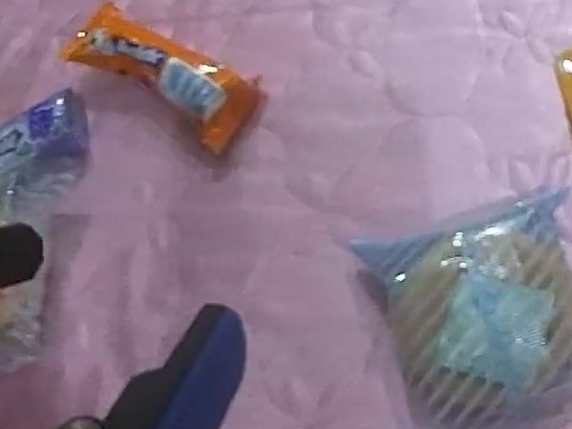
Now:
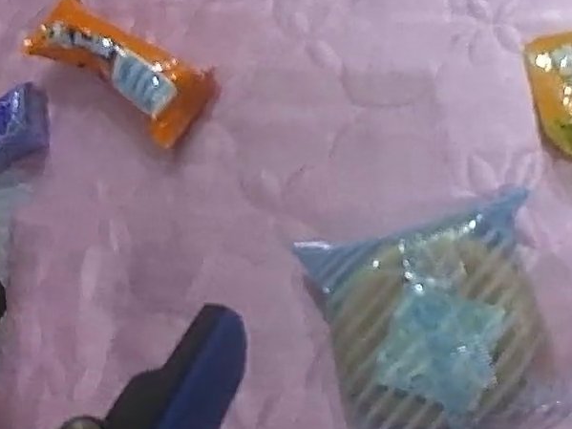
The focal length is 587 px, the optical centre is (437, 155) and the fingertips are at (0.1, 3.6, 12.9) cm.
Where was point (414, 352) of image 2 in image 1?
[474, 335]
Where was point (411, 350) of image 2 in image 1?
[470, 333]
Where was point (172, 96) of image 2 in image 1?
[222, 102]
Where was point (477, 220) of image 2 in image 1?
[525, 216]
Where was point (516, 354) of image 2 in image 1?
[565, 336]
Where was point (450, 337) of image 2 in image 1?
[506, 321]
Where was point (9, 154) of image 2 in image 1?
[50, 157]
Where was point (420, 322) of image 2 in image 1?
[478, 308]
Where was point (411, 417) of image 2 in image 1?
[471, 396]
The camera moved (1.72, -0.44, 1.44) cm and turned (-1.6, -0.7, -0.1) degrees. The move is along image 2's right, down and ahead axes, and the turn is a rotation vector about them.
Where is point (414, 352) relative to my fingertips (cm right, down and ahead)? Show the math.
Match in image 1: (474, 335)
Lens distortion: small
With the camera's turn undone = (474, 335) rotated by (1.6, 0.7, 0.1) degrees = (481, 317)
Parallax in x = 481 - 414 = 67 px
Pixels from centre = 481 - 437 = 44 px
Depth = (focal length * move right - pixels from centre * move ahead) / parallax = (587 * 1.72 - 44 * 1.44) / 67 = (1009.64 - 63.36) / 67 = 946.28 / 67 = 14.1 cm
Right of the camera: about -0.6 cm
Down from the camera: about 4.9 cm
Offset = (right, down, depth) - fingertips = (-0.6, 4.9, 14.1) - (0.1, 3.6, 12.9) = (-0.7, 1.3, 1.2) cm
Is that point where the fingertips would close? maybe
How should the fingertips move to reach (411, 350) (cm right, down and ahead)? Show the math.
Match in image 1: (470, 333)
Lens distortion: small
With the camera's turn undone = (470, 333) rotated by (1.6, 0.7, 0.1) degrees = (477, 315)
Parallax in x = 477 - 411 = 66 px
Pixels from centre = 477 - 437 = 40 px
Depth = (focal length * move right - pixels from centre * move ahead) / parallax = (587 * 1.72 - 40 * 1.44) / 66 = (1009.64 - 57.6) / 66 = 952.04 / 66 = 14.4 cm
Right of the camera: about -0.7 cm
Down from the camera: about 5.0 cm
Offset = (right, down, depth) - fingertips = (-0.7, 5.0, 14.4) - (0.1, 3.6, 12.9) = (-0.8, 1.4, 1.5) cm
Is that point where the fingertips would close? maybe
